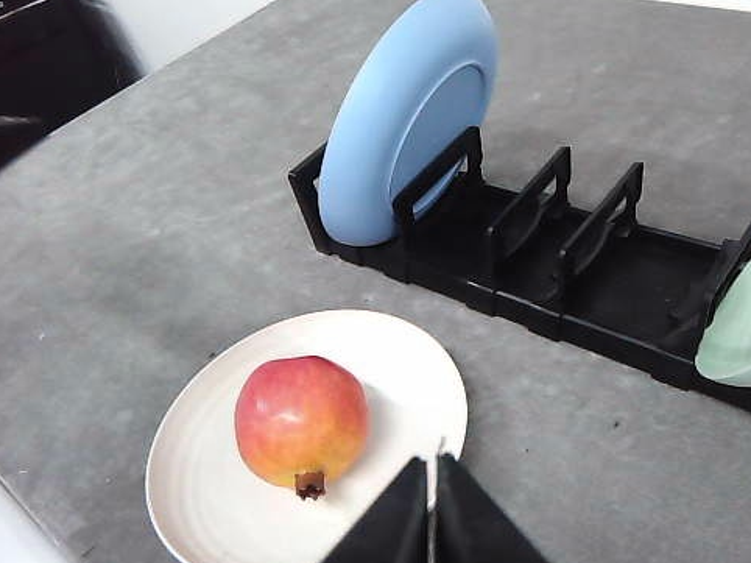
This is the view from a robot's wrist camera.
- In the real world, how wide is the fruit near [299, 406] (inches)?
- about 3.0 inches
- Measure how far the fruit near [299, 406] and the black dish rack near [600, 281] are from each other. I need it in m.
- about 0.234 meters
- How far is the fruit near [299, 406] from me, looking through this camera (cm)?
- about 39.0 centimeters
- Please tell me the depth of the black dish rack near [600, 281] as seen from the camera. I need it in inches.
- about 19.6 inches
